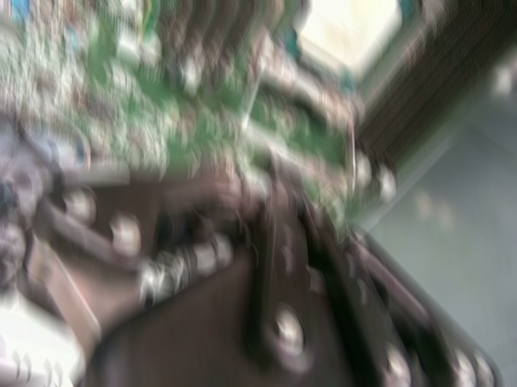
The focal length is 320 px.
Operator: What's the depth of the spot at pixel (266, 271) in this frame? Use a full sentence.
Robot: The distance from the camera to the spot at pixel (266, 271) is 3.0 inches.
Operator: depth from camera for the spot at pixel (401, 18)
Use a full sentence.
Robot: From the viewpoint of this photo, the spot at pixel (401, 18) is 6.5 inches away.
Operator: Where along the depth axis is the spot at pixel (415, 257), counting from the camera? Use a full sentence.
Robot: The distance between the camera and the spot at pixel (415, 257) comes out to 7.1 inches.
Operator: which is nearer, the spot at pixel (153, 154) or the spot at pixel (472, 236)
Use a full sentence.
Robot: Checking the spot at pixel (153, 154) against the spot at pixel (472, 236), the one with less depth is the spot at pixel (472, 236).
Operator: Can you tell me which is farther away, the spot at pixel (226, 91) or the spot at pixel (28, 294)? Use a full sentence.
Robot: In this photo, of the spot at pixel (226, 91) and the spot at pixel (28, 294), the more distant one is the spot at pixel (226, 91).
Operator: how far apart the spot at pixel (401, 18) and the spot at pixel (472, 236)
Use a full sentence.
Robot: The distance from the spot at pixel (401, 18) to the spot at pixel (472, 236) is 4.6 inches.
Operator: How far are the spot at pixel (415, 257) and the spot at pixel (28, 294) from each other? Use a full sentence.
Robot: The direct distance between the spot at pixel (415, 257) and the spot at pixel (28, 294) works out to 7.0 inches.
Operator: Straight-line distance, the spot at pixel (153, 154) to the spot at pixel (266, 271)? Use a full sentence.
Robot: A straight line from the spot at pixel (153, 154) to the spot at pixel (266, 271) would be 6.2 inches long.
